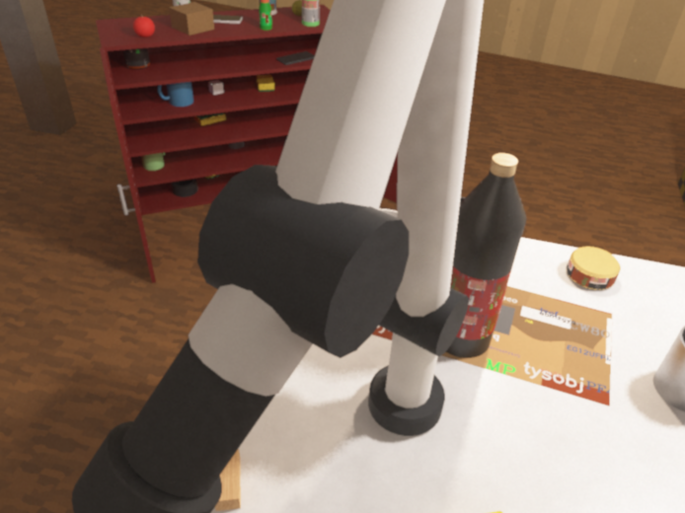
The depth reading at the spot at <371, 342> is 87.9 cm.
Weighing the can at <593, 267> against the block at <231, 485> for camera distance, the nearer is the block.
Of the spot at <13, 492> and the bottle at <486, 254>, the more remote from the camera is the spot at <13, 492>.
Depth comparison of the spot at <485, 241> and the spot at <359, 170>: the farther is the spot at <485, 241>.
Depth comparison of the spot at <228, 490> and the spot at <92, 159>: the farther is the spot at <92, 159>.
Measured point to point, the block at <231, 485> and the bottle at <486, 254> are 41.8 cm apart.
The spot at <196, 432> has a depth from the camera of 29.7 cm.
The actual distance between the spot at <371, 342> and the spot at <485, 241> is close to 25.4 cm.
